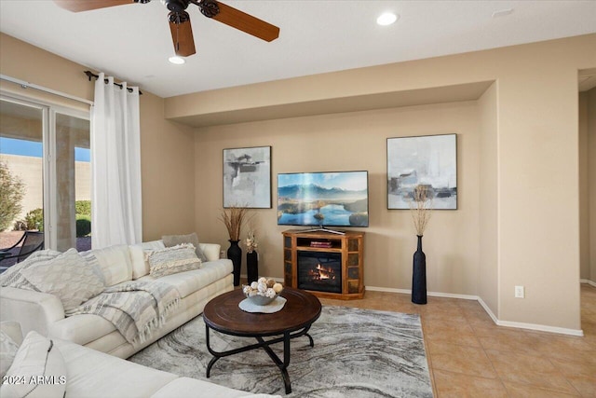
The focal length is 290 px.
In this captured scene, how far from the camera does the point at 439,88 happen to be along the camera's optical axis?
3.19 metres

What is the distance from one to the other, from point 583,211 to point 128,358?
584 cm

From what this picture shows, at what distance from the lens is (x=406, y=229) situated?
3928mm

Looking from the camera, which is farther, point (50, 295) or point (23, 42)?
point (23, 42)

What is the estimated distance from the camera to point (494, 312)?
3076mm

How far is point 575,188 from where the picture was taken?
2.71 metres

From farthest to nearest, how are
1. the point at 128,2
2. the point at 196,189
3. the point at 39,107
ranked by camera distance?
the point at 196,189 > the point at 39,107 > the point at 128,2

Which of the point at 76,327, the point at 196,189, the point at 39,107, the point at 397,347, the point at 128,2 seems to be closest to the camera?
the point at 128,2

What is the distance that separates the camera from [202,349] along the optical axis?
2529 mm

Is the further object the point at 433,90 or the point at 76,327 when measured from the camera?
the point at 433,90

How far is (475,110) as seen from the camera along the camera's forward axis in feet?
11.9

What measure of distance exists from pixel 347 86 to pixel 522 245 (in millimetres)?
2485

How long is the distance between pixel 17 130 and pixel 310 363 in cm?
348

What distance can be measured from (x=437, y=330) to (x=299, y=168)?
2691 mm

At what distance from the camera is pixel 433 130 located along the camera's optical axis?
12.4 ft

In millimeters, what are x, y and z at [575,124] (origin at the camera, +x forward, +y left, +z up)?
(2705, -2560, 688)

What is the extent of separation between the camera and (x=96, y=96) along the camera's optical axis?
338 cm

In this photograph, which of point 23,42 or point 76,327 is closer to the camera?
point 76,327

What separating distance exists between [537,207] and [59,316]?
4147mm

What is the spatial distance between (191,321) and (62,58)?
10.1ft

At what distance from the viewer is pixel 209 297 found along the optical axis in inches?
134

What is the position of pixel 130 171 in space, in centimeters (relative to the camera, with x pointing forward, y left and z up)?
(378, 216, 35)

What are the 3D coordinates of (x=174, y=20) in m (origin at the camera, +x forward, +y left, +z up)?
(1.79, 0.75, 1.09)
